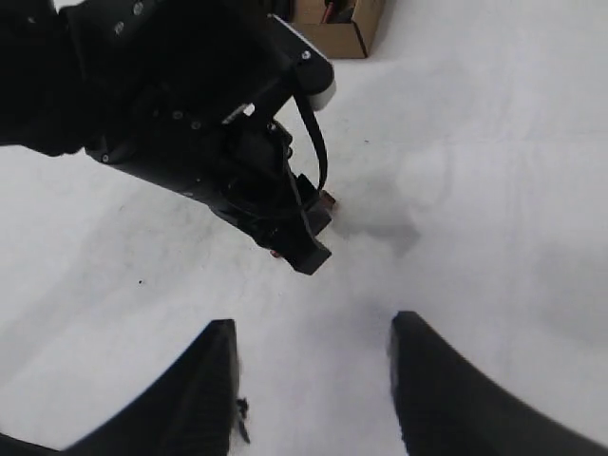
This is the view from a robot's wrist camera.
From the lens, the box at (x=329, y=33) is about 45cm away.
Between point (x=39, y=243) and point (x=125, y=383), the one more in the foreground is point (x=125, y=383).
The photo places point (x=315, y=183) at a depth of 43cm.
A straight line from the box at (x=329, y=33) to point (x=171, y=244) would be 26cm long.
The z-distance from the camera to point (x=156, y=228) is 48cm.
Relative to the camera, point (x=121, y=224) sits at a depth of 49cm.
